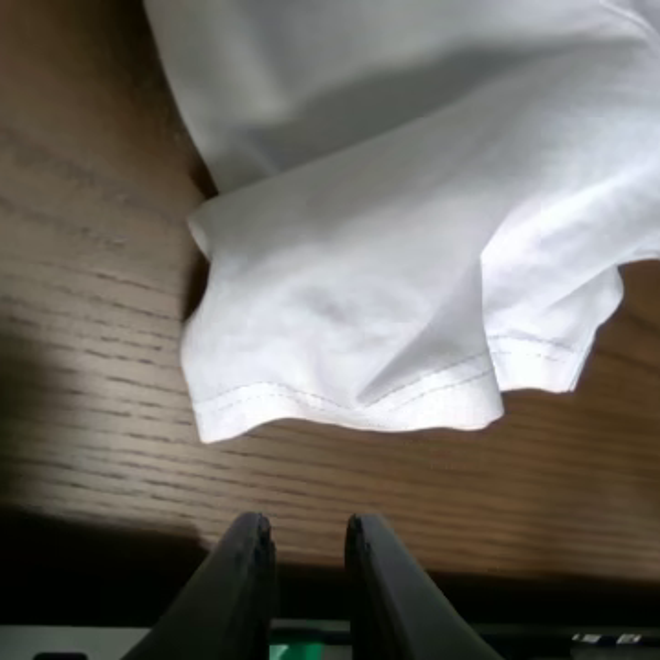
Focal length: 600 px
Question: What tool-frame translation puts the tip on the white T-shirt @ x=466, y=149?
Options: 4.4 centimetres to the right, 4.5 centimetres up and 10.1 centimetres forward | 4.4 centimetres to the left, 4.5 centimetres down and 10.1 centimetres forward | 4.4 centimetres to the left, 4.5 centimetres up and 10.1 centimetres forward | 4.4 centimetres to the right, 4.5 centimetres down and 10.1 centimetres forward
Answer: 4.4 centimetres to the right, 4.5 centimetres up and 10.1 centimetres forward

